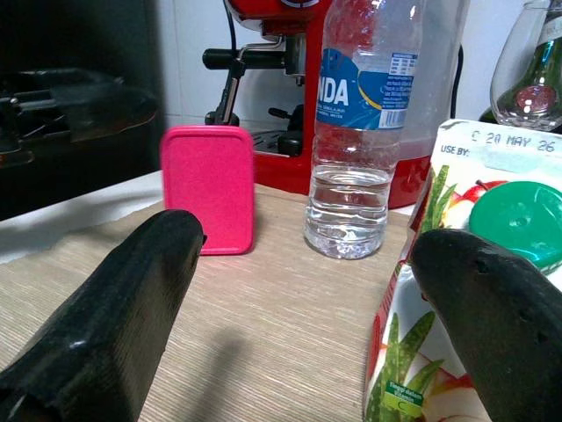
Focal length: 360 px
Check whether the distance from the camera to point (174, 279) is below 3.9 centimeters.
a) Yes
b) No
b

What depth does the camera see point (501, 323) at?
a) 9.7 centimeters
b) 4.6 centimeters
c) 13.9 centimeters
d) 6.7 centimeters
d

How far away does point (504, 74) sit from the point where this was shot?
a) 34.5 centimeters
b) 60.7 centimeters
a

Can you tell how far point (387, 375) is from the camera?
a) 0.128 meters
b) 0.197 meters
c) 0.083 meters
a

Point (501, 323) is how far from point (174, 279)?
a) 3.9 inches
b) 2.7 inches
b

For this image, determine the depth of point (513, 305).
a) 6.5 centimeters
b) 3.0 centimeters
a

